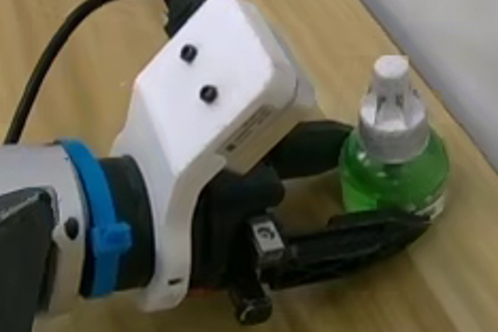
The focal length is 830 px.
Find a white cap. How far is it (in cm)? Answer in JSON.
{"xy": [392, 118], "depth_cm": 31.3}
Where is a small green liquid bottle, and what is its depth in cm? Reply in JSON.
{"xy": [392, 164], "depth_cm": 32.4}
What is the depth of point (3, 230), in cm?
8.8
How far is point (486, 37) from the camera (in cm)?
38.4
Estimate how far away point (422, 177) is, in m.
0.327
